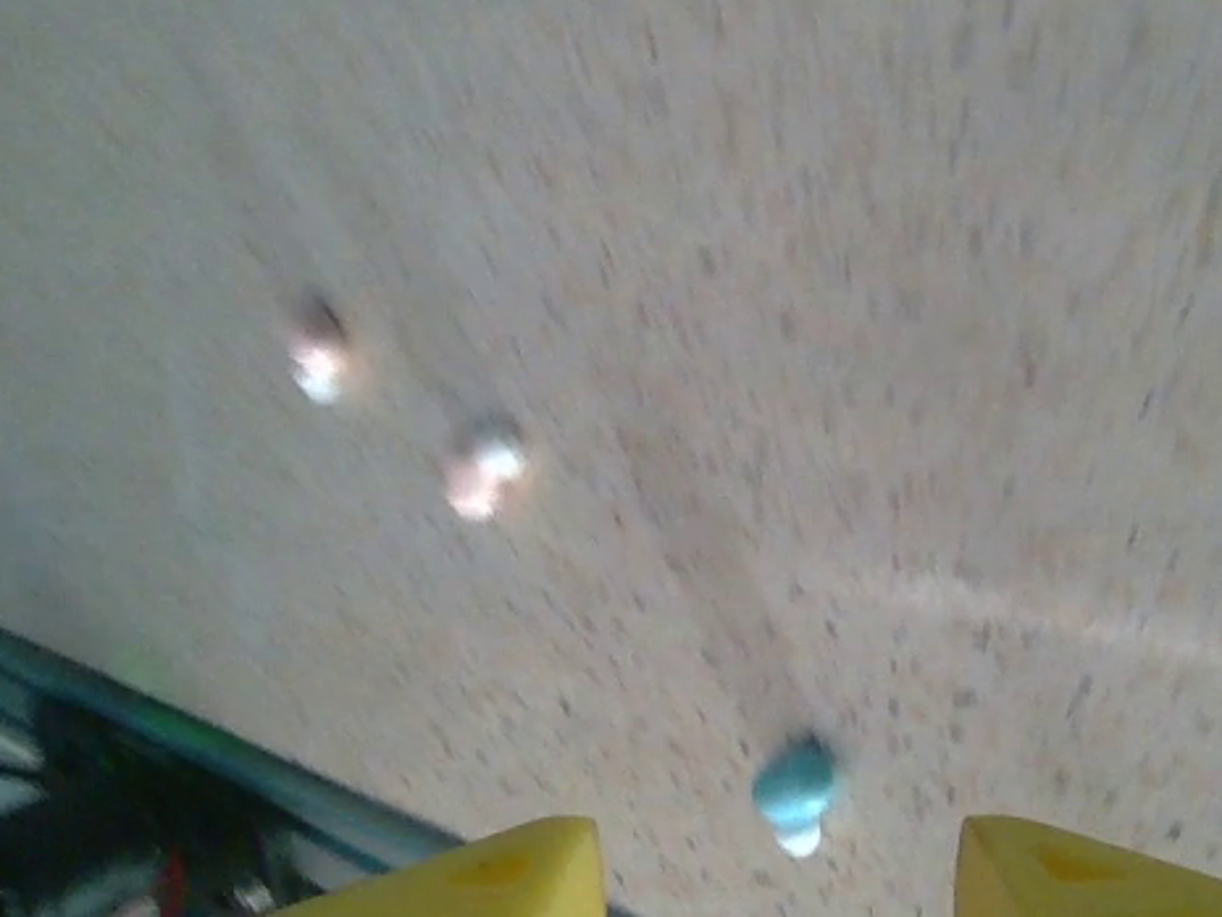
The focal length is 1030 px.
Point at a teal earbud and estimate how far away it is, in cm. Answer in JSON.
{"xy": [794, 792], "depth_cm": 23.8}
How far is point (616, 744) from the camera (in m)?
0.285
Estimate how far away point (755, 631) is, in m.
0.247
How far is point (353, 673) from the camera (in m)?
0.351
